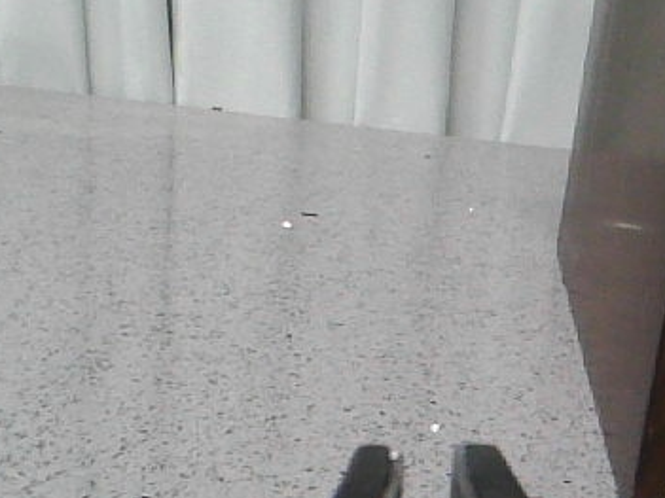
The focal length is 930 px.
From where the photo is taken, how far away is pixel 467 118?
0.785 metres

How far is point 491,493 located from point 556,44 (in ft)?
2.273

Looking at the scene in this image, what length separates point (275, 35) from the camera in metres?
0.775

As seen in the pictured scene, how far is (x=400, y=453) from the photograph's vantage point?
323mm

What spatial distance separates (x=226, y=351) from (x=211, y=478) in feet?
0.294

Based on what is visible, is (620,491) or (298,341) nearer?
(620,491)

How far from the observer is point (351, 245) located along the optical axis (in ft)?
1.706

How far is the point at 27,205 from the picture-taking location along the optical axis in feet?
1.813

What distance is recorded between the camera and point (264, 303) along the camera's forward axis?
0.439 m

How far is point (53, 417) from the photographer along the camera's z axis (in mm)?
338

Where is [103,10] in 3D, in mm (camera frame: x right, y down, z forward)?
(-187, -197, 800)

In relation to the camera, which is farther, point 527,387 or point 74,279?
point 74,279

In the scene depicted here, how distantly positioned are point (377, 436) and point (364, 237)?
214 millimetres

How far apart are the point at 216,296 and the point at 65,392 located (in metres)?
0.104

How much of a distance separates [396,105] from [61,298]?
0.417 metres

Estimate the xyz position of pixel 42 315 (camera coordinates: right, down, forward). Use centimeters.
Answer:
(-12.2, 2.8, 41.5)

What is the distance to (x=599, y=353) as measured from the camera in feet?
1.186

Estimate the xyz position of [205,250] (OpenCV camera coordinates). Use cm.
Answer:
(-6.6, 0.1, 49.8)

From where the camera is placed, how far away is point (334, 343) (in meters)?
0.402

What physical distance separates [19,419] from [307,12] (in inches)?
20.34

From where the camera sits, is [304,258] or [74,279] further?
[304,258]

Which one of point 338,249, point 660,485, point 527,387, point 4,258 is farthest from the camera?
point 338,249

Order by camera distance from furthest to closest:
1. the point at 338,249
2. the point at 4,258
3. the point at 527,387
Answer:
the point at 338,249 → the point at 4,258 → the point at 527,387
